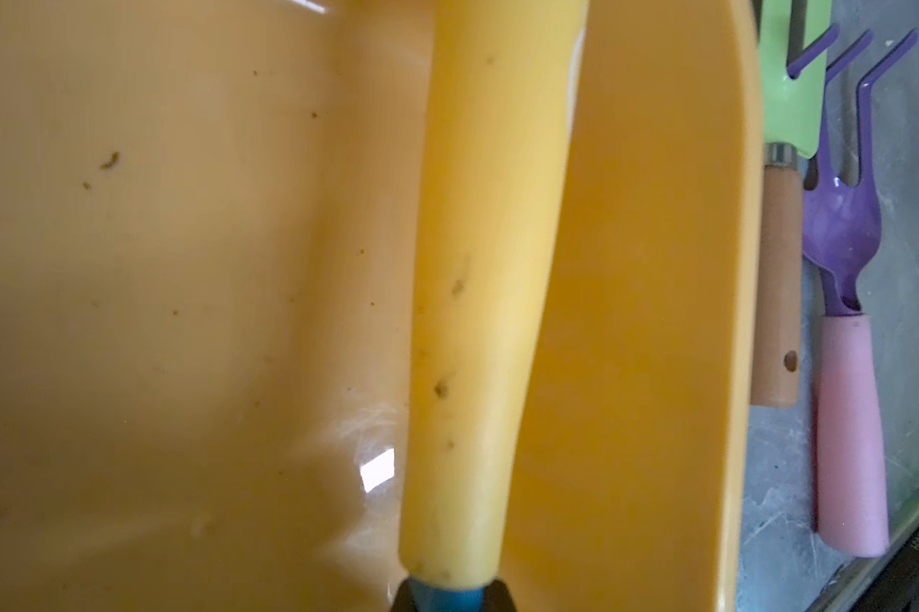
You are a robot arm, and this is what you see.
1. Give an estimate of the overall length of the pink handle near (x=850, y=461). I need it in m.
I'd put the pink handle near (x=850, y=461) at 0.102 metres.
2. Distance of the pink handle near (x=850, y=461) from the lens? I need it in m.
The pink handle near (x=850, y=461) sits about 0.219 metres away.
